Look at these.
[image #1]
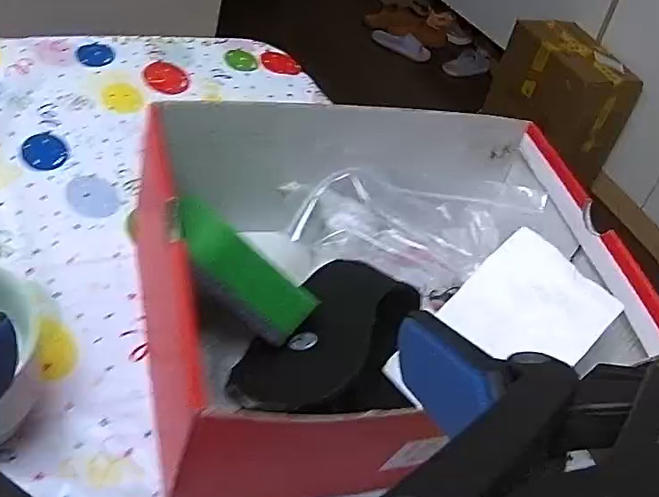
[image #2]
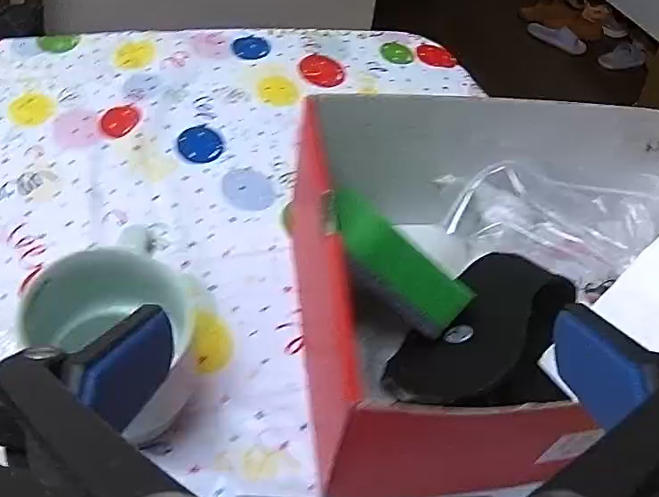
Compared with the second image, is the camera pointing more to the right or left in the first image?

right

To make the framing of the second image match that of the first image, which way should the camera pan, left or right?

right

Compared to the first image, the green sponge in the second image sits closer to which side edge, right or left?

right

